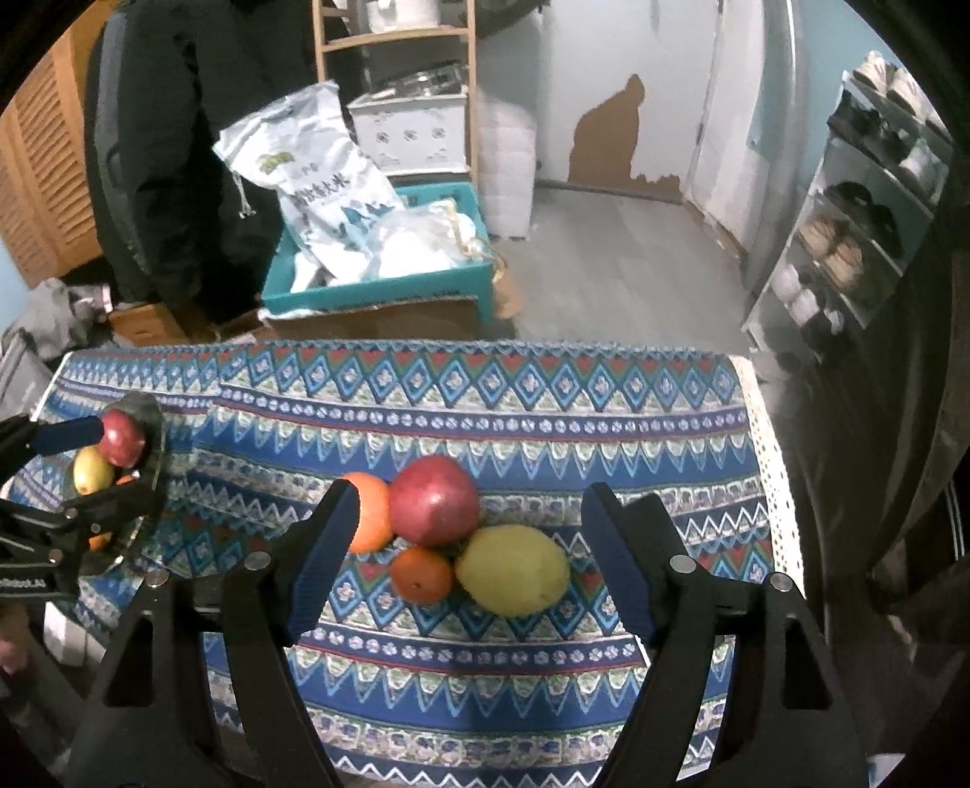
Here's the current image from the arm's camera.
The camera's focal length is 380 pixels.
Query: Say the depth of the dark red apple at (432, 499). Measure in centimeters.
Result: Somewhere near 24.4cm.
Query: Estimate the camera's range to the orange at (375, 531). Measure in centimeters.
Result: The camera is 25.5cm from the orange at (375, 531).
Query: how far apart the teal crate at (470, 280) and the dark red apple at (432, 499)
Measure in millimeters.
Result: Looks like 357mm.
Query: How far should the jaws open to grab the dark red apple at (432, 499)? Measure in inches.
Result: The dark red apple at (432, 499): about 2.5in.
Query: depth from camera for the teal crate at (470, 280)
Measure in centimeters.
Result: Around 51.6cm.
